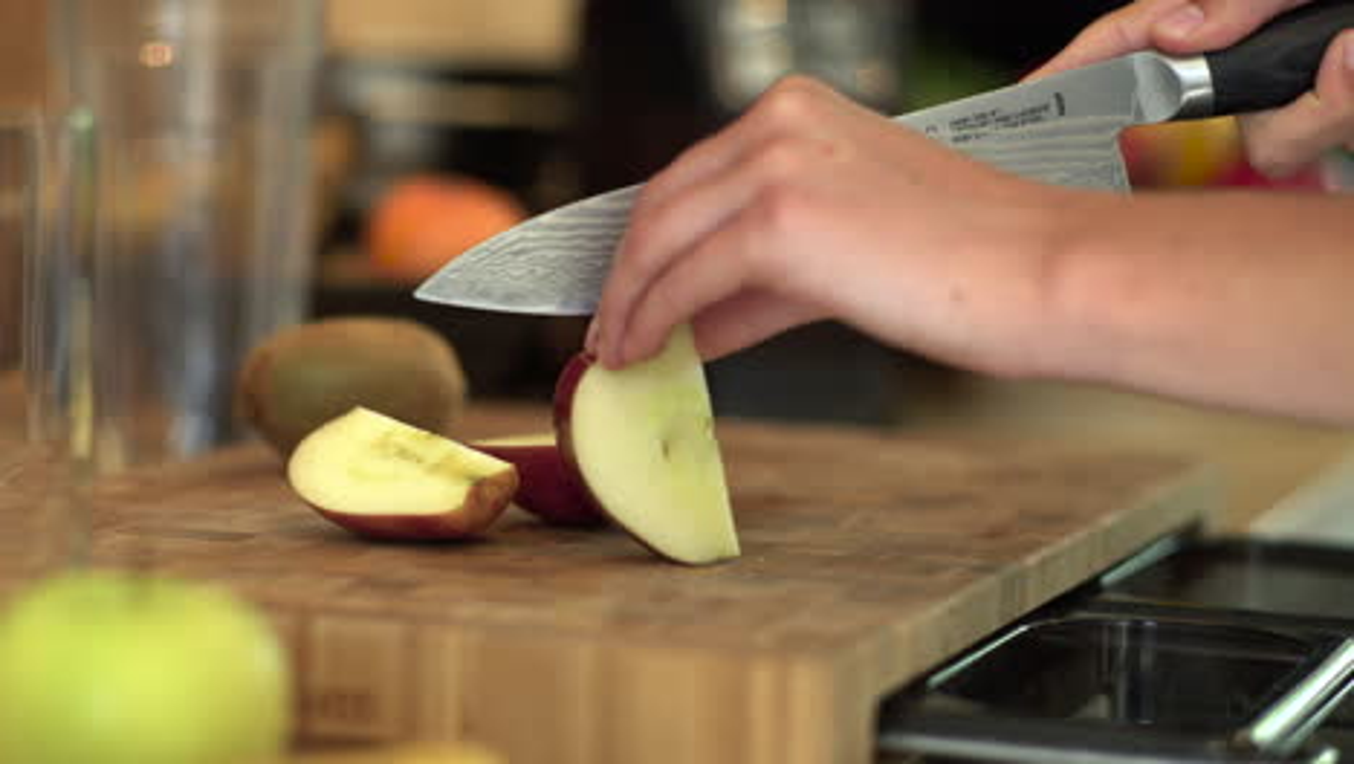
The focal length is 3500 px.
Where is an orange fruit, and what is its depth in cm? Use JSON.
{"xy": [435, 224], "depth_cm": 173.8}
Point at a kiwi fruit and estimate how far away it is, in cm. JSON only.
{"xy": [348, 377], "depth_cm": 104.8}
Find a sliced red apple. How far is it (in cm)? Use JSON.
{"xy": [649, 450], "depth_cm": 93.3}
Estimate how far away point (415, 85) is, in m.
2.023
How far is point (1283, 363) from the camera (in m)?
0.827
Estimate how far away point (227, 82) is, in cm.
125.6
